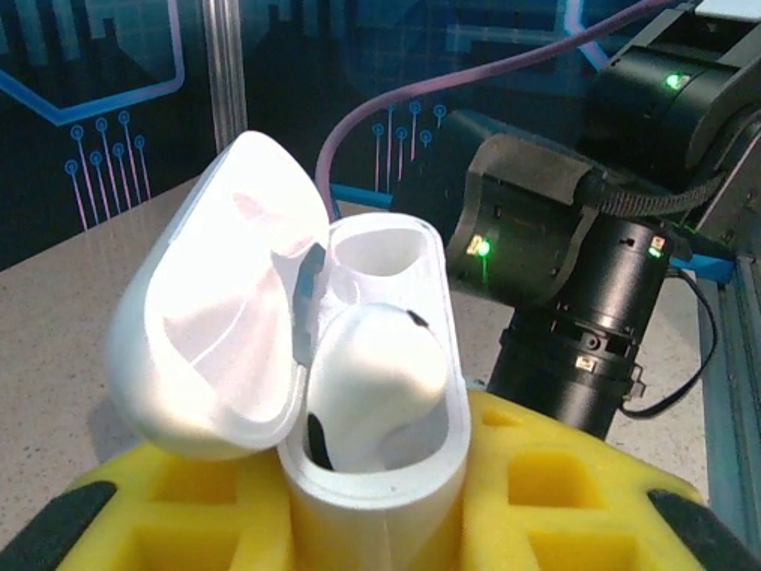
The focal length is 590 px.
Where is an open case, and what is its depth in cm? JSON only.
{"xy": [374, 501], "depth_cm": 6.1}
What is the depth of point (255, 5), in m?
0.853
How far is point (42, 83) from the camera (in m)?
0.658
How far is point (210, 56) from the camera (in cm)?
88.3
